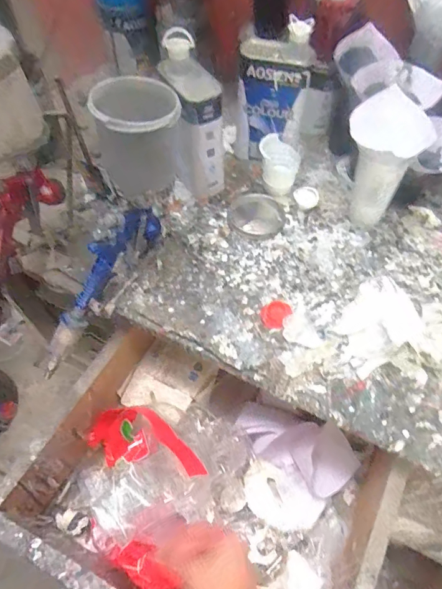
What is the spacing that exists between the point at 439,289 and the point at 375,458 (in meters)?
0.301

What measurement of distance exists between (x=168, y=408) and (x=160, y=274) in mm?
237

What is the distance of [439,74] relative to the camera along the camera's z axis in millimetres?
652

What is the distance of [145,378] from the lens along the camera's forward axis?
74.0cm

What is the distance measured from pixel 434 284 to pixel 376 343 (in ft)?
0.542

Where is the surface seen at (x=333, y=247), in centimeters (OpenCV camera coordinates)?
(18.5, -7.6, 66.6)

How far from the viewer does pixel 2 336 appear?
147.4 centimetres

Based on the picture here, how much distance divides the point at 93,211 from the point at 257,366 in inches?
15.97

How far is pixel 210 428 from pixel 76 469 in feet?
0.854

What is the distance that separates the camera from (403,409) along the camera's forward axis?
1.701 feet

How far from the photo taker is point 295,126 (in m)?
0.728

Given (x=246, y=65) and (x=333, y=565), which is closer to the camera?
(x=333, y=565)

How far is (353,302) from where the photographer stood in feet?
1.940

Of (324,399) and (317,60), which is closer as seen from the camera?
(324,399)

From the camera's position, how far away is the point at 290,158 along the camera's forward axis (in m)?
0.705

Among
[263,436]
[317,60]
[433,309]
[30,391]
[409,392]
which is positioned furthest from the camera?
[30,391]

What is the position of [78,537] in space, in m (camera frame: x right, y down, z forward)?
(-0.222, 0.380, 0.626)

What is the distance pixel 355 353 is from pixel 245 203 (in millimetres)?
328

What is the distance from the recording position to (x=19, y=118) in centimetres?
49.8

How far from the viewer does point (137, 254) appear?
2.161 ft

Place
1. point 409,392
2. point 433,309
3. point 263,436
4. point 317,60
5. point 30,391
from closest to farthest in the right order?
point 409,392 → point 433,309 → point 263,436 → point 317,60 → point 30,391

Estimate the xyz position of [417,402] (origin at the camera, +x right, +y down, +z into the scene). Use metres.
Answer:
(0.262, 0.144, 0.521)

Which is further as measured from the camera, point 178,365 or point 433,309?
point 178,365
